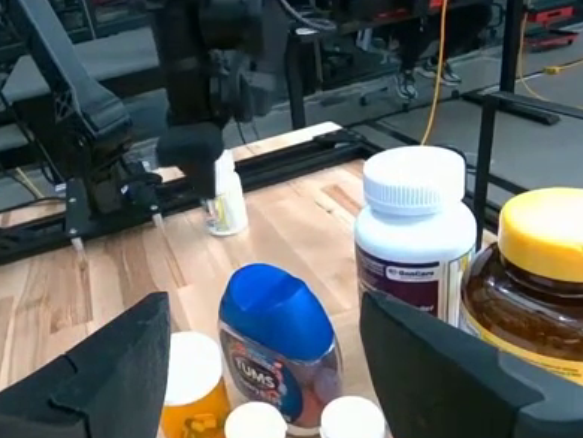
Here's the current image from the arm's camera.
1. Please work out how wide the blue cap is.
0.037 m
2. The blue cap, length end to end?
0.060 m
3. How far is the small orange bottle from where the picture was taken?
0.233 m
